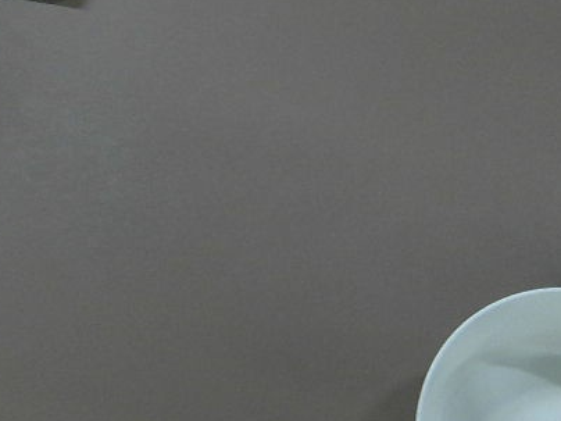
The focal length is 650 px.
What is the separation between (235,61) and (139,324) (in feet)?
0.515

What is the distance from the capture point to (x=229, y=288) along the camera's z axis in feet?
1.005

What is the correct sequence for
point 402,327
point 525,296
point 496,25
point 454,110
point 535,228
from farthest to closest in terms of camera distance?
point 496,25 > point 454,110 > point 535,228 > point 402,327 > point 525,296

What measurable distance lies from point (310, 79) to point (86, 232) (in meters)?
0.145

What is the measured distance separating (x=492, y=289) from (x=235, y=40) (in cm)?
19.5

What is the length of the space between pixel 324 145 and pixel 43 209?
148 millimetres

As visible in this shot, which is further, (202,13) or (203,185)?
(202,13)

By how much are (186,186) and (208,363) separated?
0.093 meters

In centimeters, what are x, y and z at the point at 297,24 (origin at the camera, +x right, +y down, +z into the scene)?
(1.0, -10.5, 37.8)

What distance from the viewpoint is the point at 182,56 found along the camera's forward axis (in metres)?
0.370

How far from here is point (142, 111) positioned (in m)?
0.354

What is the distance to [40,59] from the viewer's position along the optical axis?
0.371 metres

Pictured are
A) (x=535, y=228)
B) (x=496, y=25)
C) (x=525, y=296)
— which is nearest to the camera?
(x=525, y=296)

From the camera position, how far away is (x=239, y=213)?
324 mm

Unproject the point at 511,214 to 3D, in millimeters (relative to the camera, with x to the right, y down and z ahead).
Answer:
(113, 2, 320)

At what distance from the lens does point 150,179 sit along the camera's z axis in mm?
334

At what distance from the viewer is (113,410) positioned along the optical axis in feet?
0.923

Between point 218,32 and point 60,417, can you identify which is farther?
point 218,32

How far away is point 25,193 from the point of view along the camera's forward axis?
33.2cm

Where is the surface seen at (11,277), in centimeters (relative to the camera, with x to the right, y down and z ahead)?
(-13.1, 3.2, 31.2)

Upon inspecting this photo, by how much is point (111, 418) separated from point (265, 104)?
0.588ft

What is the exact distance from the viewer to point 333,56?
14.44 inches
